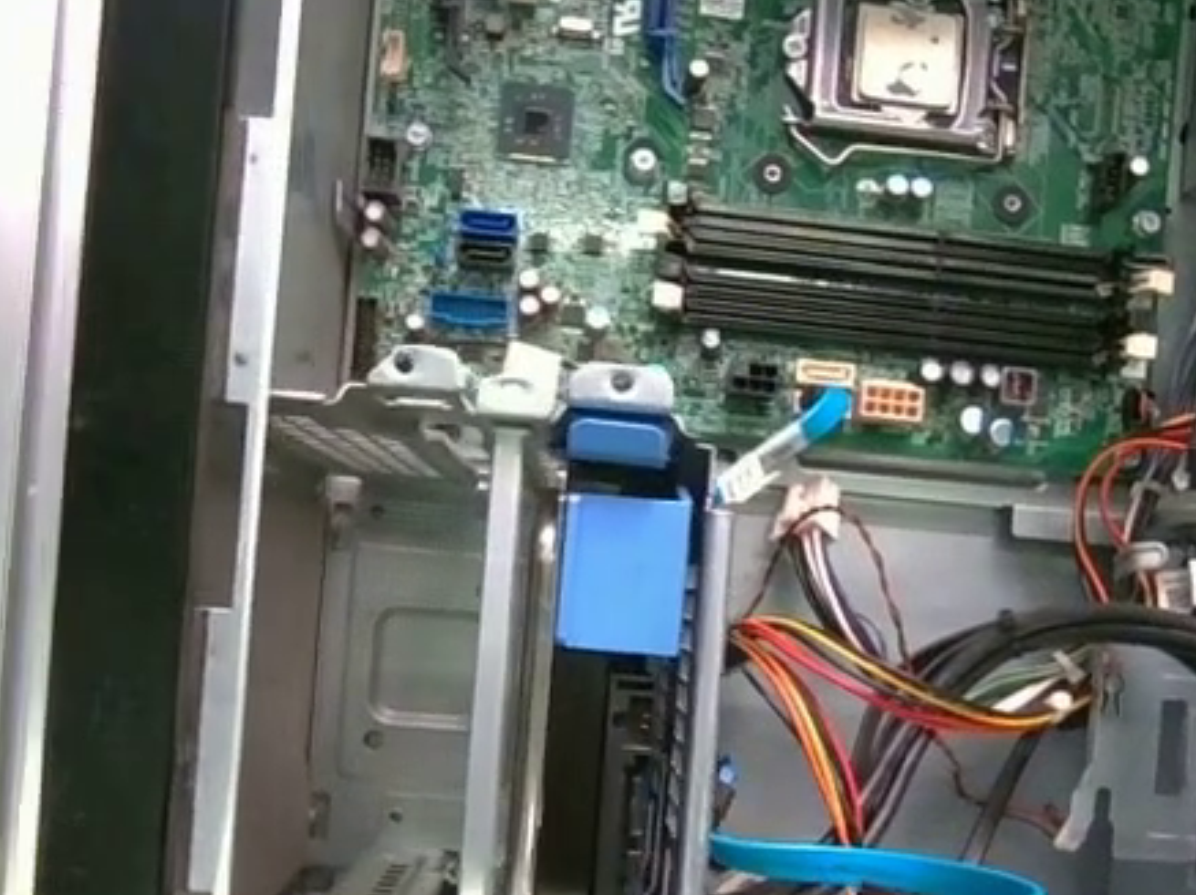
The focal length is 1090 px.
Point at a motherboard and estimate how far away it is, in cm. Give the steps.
Location: (770, 162)
Edge pixels: (365, 158), (1168, 204)
Span in pixels = √((1168 - 365)² + (204 - 158)²) = 804 px
Real span ≈ 24.7 cm
Distance from the camera = focal length × real span / span in pixels = 1090 × 24.7 / 804 = 33.5 cm
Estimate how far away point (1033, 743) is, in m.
0.34
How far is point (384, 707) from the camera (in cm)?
33.5
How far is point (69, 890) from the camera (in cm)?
16.1
